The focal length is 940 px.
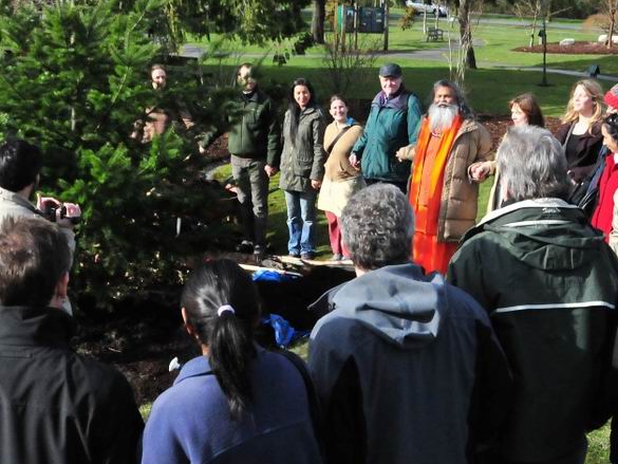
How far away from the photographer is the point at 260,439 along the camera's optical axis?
103 inches

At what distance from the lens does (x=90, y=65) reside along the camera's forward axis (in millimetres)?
6918

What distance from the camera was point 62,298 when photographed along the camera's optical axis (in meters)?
3.40

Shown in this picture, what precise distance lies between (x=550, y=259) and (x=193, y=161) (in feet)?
15.1

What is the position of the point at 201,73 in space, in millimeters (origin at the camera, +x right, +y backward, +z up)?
(-944, -8375, 1391)

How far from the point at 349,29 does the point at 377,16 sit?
2653 centimetres

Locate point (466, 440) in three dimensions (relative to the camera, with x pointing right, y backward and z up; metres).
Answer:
(0.54, -3.19, -0.71)

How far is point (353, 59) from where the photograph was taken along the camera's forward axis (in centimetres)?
1803

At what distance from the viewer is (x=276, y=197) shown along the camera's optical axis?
43.2 ft

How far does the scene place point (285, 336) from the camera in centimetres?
688

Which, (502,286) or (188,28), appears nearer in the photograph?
(502,286)

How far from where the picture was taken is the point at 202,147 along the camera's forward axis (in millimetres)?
7818

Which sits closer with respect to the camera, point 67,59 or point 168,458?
point 168,458

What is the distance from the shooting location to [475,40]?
123 ft

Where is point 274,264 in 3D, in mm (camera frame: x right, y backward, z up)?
(-327, -8898, -311)

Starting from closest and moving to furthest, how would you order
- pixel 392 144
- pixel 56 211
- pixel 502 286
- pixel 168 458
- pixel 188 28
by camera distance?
pixel 168 458
pixel 502 286
pixel 56 211
pixel 392 144
pixel 188 28

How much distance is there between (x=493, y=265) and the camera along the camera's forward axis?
11.2 feet

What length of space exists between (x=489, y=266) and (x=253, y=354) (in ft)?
3.88

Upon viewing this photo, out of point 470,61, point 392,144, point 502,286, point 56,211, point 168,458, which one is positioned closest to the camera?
point 168,458

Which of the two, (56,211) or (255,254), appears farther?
(255,254)

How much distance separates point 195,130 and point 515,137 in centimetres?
425

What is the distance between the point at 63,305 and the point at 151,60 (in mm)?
3746

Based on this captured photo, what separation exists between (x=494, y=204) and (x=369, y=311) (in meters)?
1.95
